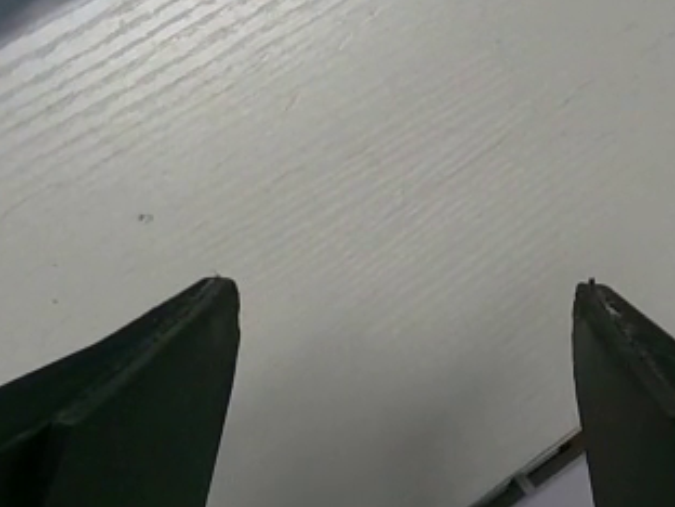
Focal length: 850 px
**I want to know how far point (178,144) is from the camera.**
10.2 inches

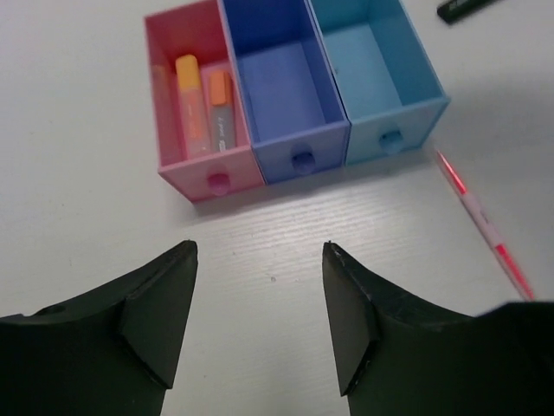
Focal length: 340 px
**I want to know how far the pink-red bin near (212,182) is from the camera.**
11.3 inches

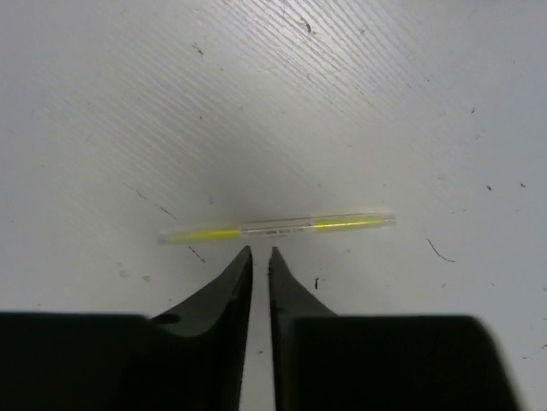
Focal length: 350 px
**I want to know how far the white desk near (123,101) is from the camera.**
8.1 inches

